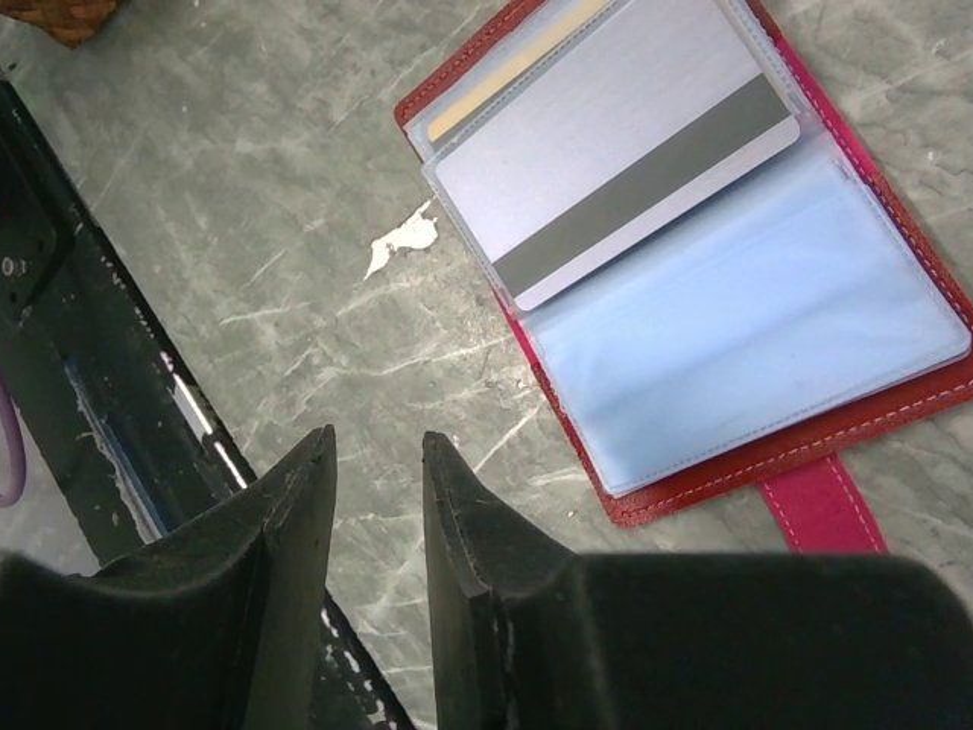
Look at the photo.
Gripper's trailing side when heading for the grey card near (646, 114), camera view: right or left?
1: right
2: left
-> 2
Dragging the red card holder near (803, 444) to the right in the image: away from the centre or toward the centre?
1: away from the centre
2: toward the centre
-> 1
